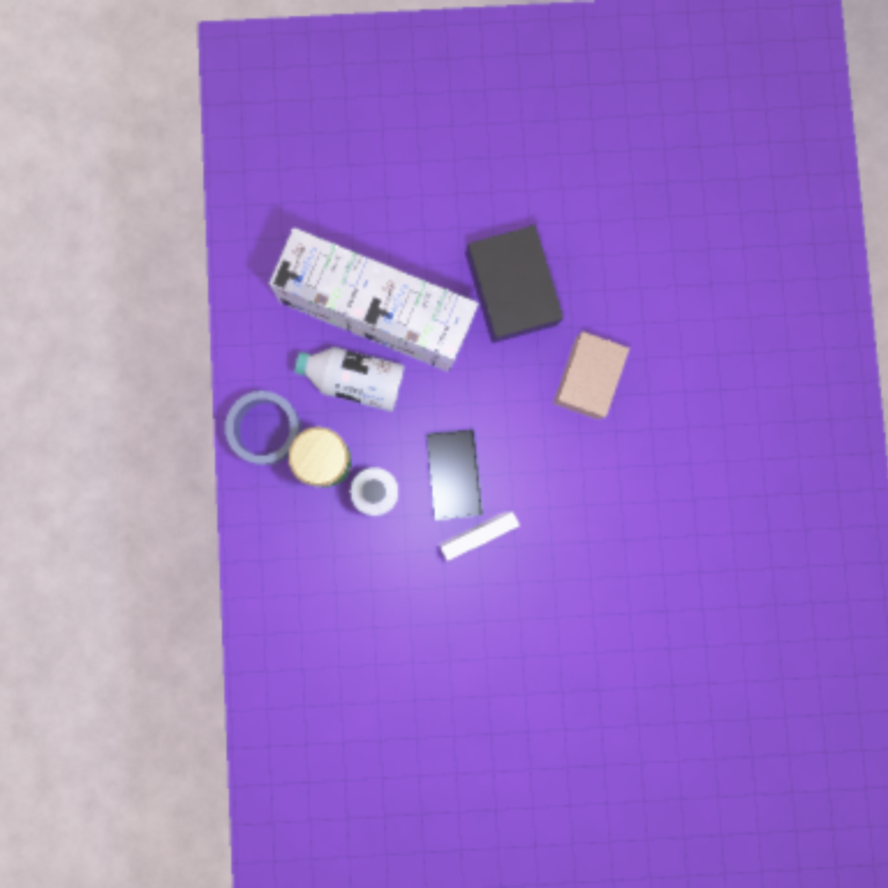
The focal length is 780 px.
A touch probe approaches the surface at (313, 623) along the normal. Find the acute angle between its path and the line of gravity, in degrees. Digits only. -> 0
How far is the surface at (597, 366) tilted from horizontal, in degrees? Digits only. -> 0
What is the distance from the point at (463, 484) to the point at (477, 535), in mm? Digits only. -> 97
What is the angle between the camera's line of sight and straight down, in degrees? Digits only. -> 6
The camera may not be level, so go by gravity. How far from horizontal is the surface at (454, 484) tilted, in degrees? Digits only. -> 0
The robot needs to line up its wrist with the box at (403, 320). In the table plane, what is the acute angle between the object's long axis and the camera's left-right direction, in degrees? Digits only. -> 22
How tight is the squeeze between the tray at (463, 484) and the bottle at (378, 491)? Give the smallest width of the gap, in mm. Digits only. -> 47
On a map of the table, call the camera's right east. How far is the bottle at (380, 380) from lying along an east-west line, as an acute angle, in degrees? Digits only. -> 14
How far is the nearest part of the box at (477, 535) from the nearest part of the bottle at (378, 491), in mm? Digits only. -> 81
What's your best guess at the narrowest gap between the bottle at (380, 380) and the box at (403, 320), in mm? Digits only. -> 20
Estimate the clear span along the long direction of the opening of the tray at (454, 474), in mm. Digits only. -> 114
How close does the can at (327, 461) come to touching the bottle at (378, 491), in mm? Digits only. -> 15
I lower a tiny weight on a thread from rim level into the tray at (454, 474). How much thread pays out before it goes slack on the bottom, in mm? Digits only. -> 17
